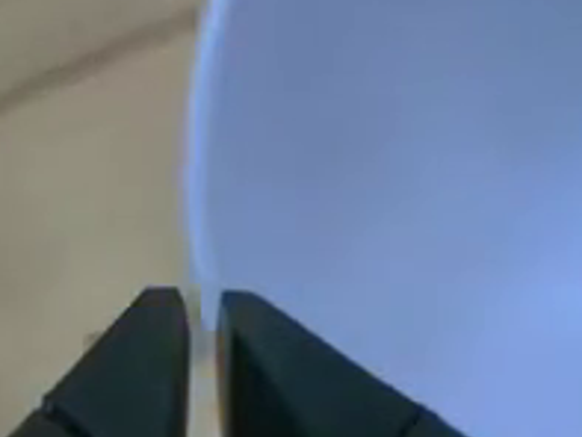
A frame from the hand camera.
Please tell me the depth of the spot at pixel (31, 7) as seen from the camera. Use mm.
194 mm
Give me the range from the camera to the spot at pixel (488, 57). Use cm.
17.5 cm
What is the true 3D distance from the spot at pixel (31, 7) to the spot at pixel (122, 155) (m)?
0.038 m
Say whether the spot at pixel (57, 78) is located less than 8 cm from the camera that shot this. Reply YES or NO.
NO
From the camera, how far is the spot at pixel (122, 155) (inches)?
8.2 in
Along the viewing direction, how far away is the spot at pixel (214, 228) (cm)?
13.6 cm
